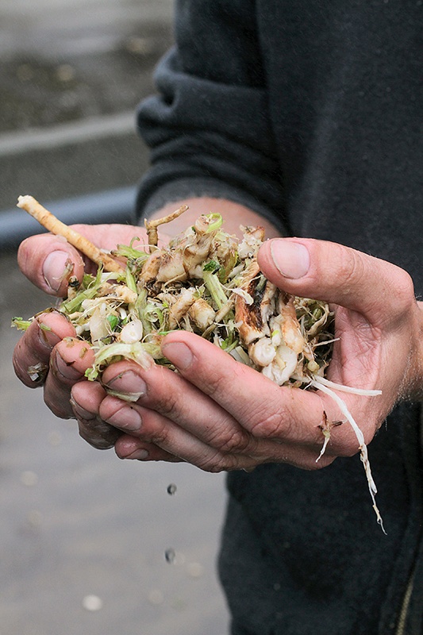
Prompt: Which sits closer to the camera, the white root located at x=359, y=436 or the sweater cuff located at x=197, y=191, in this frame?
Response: the white root

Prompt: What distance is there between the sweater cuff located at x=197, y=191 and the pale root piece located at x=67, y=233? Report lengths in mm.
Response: 119 millimetres

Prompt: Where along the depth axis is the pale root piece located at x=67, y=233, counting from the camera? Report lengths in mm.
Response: 580 millimetres

